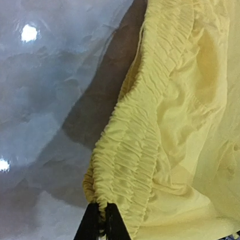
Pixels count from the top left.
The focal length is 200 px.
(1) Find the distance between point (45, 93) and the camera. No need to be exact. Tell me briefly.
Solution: Around 14 centimetres.
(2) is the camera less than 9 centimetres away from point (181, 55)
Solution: No
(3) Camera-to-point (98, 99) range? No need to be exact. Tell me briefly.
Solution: Around 17 centimetres.
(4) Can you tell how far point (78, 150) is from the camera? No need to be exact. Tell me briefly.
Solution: 17 centimetres from the camera.
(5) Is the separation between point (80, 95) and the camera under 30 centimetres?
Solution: Yes
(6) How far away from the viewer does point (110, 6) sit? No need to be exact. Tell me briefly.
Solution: Estimated at 15 centimetres.
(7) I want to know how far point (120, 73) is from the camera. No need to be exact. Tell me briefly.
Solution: About 17 centimetres.
